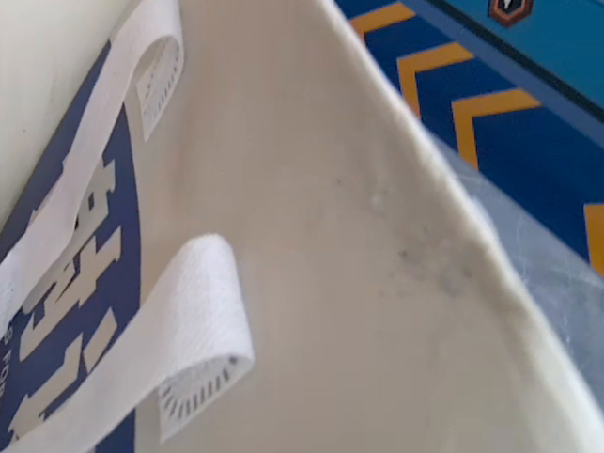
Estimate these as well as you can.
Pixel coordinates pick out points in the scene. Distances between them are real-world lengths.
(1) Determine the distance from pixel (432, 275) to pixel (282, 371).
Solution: 2.6 centimeters
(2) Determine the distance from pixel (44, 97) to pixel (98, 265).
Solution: 11.0 centimeters
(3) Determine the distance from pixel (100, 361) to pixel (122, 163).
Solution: 5.9 centimeters
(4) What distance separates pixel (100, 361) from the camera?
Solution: 13.6 centimeters
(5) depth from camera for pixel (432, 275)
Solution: 8.4 centimeters
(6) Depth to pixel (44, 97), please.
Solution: 24.3 centimeters
